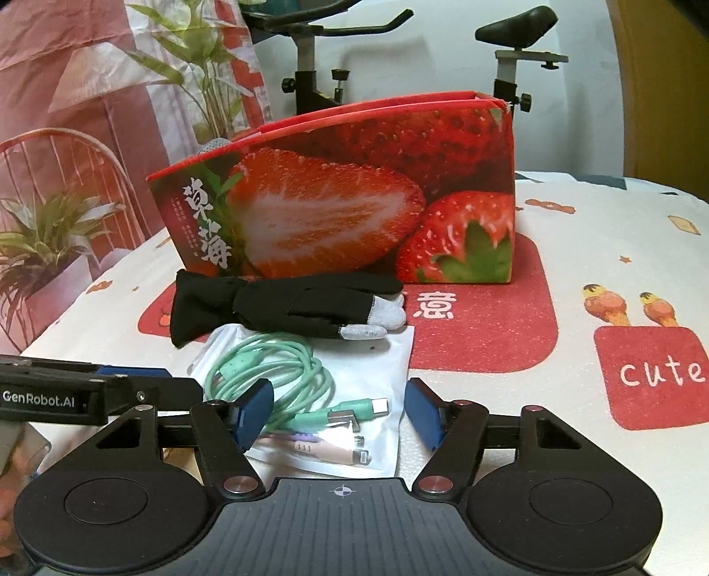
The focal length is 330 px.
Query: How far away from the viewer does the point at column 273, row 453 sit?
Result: 14.9 cm
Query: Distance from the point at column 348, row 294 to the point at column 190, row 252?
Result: 18.1 cm
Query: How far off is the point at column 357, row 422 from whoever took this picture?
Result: 15.4 cm
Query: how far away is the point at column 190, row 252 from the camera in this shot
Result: 30.0 cm
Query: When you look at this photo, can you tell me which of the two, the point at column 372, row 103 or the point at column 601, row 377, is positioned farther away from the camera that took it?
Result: the point at column 372, row 103
